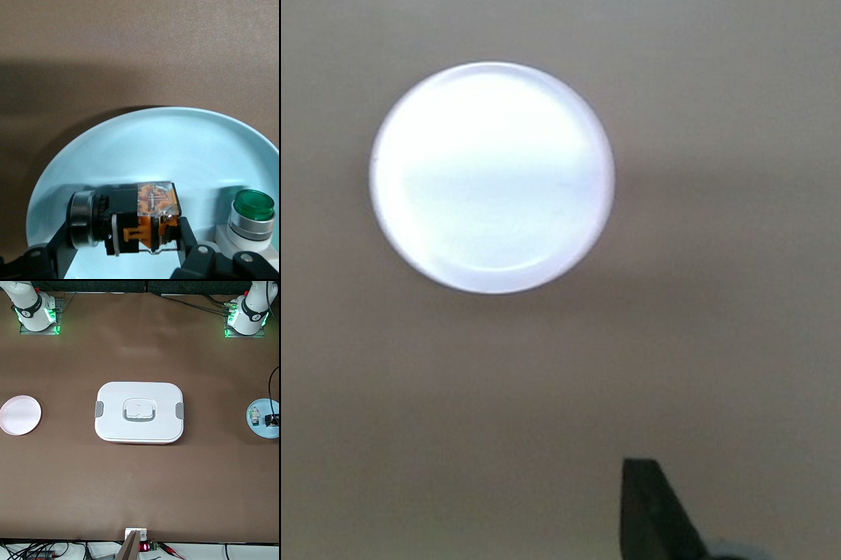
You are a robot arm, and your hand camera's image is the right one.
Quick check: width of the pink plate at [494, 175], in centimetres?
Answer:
19
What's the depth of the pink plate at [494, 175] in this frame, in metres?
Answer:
0.56
